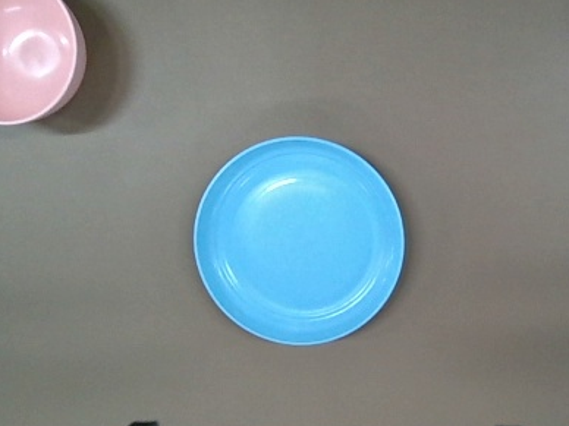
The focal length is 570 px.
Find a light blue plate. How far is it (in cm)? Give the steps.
Location: (299, 242)
Edge pixels: (194, 240), (404, 240)
Size in pixels = 404 - 194 = 210 px
True size ≈ 20.0 cm
Distance = focal length · true size / size in pixels = 570 · 20.0 / 210 = 54.3 cm
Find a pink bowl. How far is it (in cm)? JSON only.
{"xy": [2, 41], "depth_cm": 52.8}
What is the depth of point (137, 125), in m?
0.549
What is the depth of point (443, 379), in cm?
56.9
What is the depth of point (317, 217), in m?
0.548
